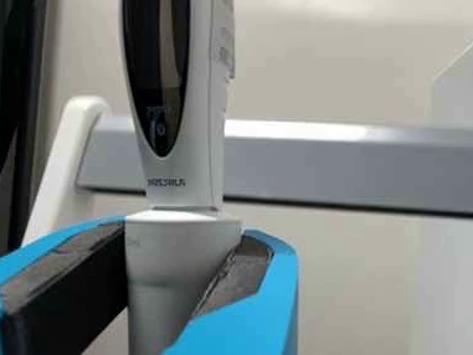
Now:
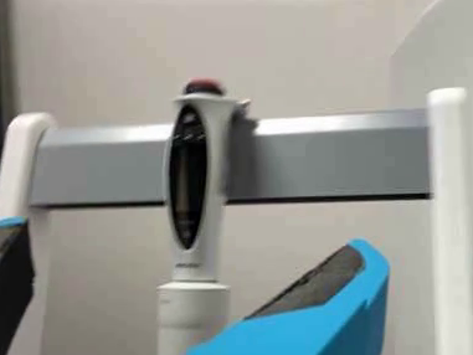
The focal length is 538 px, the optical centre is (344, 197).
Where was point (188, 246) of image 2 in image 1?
moved
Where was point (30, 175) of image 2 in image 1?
[80, 153]
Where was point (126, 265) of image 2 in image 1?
hidden
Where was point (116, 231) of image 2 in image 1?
hidden
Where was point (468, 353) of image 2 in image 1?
out of view
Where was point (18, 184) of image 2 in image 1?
[67, 160]
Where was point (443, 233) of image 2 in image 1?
out of view
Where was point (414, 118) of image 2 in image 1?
[468, 137]
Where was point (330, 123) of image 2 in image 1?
[384, 133]
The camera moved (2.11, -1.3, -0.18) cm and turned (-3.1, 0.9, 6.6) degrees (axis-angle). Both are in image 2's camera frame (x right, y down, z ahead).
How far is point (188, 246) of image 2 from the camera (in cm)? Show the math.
Match in image 1: it moved, so can't triangulate
Depth by eye ≈ 29.3 cm
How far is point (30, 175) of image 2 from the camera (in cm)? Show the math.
Match in image 1: (80, 153)
Lens distortion: too large to triangulate
Depth by eye ≈ 33.9 cm
